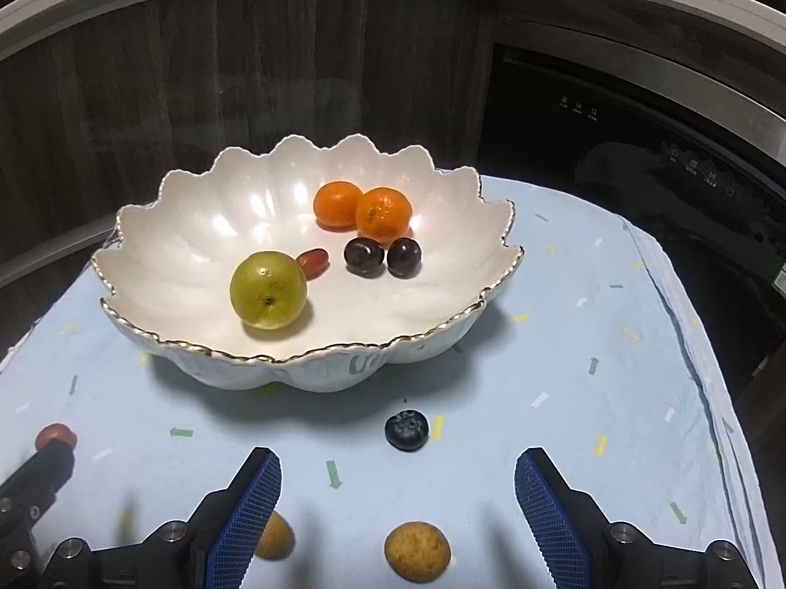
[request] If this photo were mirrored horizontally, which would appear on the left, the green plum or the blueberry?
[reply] the blueberry
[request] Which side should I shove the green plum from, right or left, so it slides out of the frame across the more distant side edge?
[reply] left
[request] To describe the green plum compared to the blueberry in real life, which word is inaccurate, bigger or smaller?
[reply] smaller
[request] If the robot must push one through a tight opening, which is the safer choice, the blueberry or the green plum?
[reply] the blueberry
